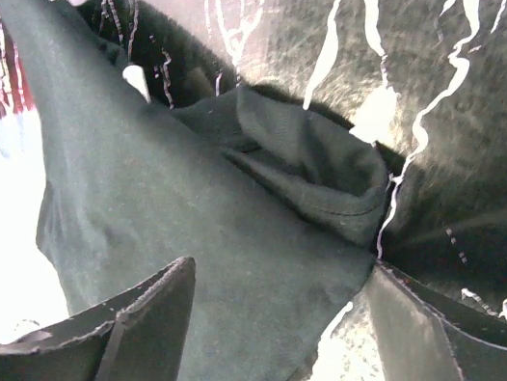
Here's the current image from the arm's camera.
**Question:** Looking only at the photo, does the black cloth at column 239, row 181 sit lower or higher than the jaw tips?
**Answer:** Higher.

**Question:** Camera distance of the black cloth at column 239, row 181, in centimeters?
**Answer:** 15.1 cm.

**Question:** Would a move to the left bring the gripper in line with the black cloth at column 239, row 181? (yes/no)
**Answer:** Yes.

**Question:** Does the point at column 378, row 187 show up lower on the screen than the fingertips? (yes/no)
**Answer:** No.

